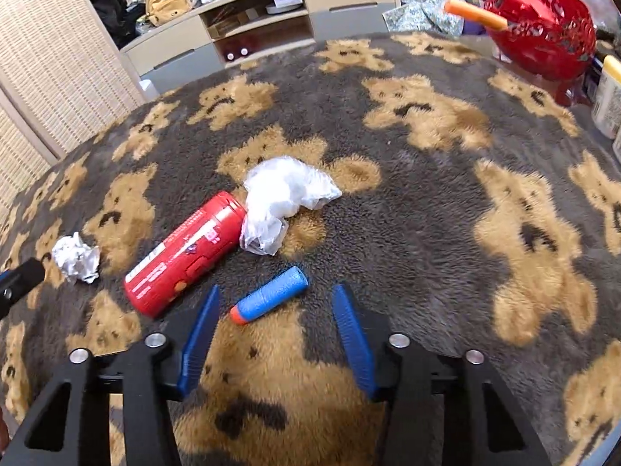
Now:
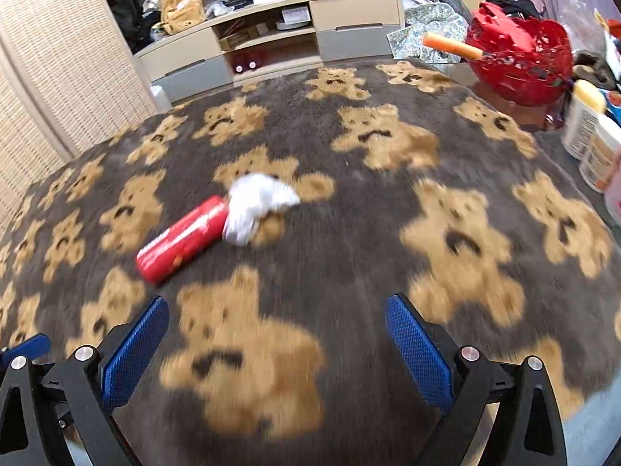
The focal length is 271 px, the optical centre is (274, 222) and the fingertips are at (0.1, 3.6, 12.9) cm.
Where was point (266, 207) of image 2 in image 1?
[297, 201]
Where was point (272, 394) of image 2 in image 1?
[330, 460]
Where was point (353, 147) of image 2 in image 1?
[391, 123]
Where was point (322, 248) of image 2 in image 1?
[380, 256]
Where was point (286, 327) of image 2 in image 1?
[344, 368]
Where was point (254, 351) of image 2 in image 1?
[301, 404]
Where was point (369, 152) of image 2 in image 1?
[412, 129]
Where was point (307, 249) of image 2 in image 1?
[360, 258]
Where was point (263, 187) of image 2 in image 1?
[293, 174]
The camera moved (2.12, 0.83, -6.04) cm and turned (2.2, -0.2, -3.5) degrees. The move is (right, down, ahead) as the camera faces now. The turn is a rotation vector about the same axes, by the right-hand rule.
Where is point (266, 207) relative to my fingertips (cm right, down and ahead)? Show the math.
Same point in image 1: (297, 201)
Lens distortion: small
Corrected for the turn = (297, 201) rotated by (-2.2, 0.2, 3.5) degrees = (299, 213)
Shift in x = 299 - 266 = 33 px
Pixels from centre = 299 - 274 = 25 px
Depth = (focal length * move right - pixels from centre * move ahead) / shift = (271 * 2.12 - 25 * (-6.04)) / 33 = (574.52 - (-151)) / 33 = 725.52 / 33 = 22.0 cm
Right of the camera = (x - centre x) * depth / focal length = (266 - 274) * 22.0 / 271 = -0.6 cm
Down from the camera = (y - centre y) * depth / focal length = (207 - 222) * 22.0 / 271 = -1.2 cm
From the fingertips = (right, down, depth) - fingertips = (-0.6, -1.2, 22.0) - (0.1, 3.6, 12.9) = (-0.7, -4.8, 9.1) cm
Between the fingers? no
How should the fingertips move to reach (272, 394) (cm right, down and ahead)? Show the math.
Same point in image 1: (330, 460)
Lens distortion: too large to triangulate
Depth by eye ≈ 14.2 cm
Right of the camera ≈ -0.1 cm
Down from the camera ≈ 10.5 cm
From the fingertips = (right, down, depth) - fingertips = (-0.1, 10.5, 14.2) - (0.1, 3.6, 12.9) = (-0.2, 6.9, 1.3) cm
Between the fingers? no
